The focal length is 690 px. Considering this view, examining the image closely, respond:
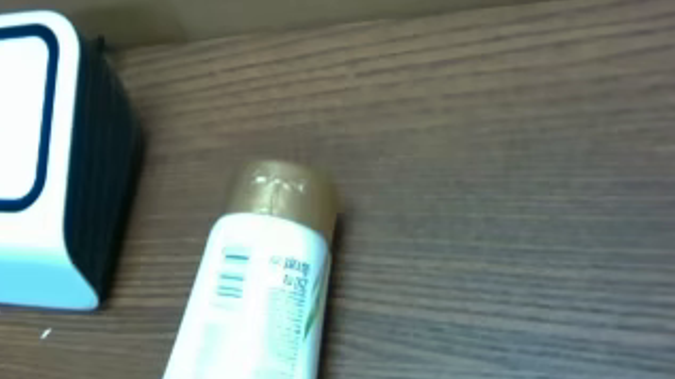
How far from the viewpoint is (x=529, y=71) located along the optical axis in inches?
13.14

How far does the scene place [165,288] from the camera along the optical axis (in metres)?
0.318

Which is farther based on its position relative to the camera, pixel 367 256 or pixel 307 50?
pixel 307 50

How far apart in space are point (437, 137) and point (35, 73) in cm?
18.3

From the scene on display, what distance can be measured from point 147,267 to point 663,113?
23.2 cm

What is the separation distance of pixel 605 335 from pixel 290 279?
115mm

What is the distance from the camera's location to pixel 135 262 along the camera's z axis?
32.7cm

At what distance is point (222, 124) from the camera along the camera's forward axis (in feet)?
1.169

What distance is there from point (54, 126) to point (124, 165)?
0.055 meters

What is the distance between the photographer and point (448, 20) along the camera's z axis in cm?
35.7

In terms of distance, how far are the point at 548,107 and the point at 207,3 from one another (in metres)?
0.176

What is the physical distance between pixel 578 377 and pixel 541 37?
6.12 inches

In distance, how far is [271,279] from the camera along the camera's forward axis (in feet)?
0.861

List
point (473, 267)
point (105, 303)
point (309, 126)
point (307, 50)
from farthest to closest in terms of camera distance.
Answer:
point (307, 50) → point (309, 126) → point (105, 303) → point (473, 267)

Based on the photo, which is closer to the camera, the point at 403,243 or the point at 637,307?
the point at 637,307

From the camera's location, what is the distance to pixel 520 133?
1.049 feet

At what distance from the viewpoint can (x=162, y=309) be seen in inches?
12.29

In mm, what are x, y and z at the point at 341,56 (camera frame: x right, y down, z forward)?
(1, -68, 360)

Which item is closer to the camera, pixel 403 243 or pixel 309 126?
pixel 403 243

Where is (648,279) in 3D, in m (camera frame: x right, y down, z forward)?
(0.112, 0.033, 0.281)

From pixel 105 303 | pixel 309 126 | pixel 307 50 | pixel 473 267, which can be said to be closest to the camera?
pixel 473 267

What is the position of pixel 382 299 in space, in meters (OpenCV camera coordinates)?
(0.017, 0.045, 0.296)

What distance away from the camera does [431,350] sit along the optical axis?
11.14 inches
